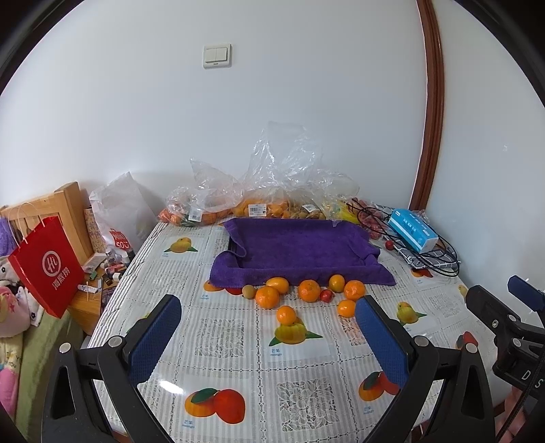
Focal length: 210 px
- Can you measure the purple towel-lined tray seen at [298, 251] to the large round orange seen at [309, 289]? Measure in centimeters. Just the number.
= 14.9
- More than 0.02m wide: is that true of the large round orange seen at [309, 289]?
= yes
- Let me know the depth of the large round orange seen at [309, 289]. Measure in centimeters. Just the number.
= 36.4
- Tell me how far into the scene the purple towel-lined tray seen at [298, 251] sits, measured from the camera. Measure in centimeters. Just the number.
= 50.0
